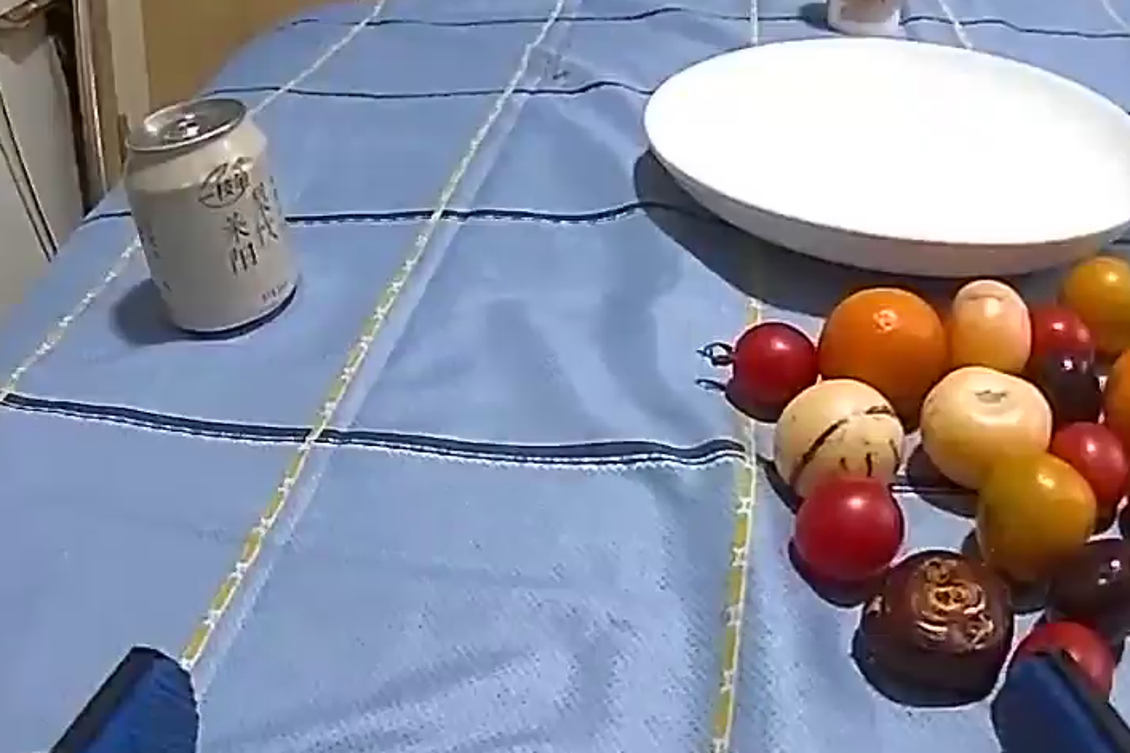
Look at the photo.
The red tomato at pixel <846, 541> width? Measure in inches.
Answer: 1.3 in.
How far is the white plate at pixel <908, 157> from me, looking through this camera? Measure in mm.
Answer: 483 mm.
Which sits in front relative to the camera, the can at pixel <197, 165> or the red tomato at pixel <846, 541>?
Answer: The red tomato.
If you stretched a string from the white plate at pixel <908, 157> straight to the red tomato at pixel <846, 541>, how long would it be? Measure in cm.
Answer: 28.5 cm.
